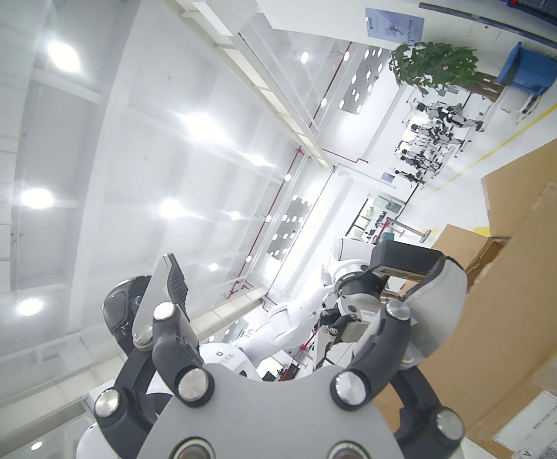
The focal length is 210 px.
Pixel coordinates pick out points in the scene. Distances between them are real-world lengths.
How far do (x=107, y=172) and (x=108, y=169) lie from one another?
3.9 cm

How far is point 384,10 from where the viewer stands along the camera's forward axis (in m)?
2.27

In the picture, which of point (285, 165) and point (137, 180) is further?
point (285, 165)

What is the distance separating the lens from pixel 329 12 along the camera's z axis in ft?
8.56

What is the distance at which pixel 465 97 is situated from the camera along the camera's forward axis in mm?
3596

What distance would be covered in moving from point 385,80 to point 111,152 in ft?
19.28

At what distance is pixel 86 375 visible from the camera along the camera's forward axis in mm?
3585

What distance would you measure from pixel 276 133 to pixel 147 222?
3.45 meters

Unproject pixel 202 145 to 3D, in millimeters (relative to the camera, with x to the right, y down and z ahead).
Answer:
(-1338, -1539, 3822)

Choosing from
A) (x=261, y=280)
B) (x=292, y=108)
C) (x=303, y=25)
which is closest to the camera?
(x=303, y=25)

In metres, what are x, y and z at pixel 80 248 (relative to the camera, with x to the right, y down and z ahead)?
(-2.886, 0.266, 3.051)

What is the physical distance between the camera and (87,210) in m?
2.92

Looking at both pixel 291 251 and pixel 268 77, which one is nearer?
pixel 268 77

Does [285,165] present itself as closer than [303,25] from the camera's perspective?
No

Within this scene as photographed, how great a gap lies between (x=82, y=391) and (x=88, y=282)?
6.092 ft

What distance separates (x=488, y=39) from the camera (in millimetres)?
2069

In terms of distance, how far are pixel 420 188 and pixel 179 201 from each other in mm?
5265

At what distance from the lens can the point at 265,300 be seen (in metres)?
6.68

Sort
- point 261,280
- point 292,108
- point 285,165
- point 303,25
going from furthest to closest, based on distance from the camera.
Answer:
point 261,280 > point 285,165 > point 292,108 > point 303,25

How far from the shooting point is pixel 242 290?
6473 mm

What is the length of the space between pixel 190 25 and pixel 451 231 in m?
4.01

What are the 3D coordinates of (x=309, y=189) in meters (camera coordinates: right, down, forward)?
(1.009, -1.189, 6.303)

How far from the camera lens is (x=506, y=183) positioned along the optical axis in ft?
1.01
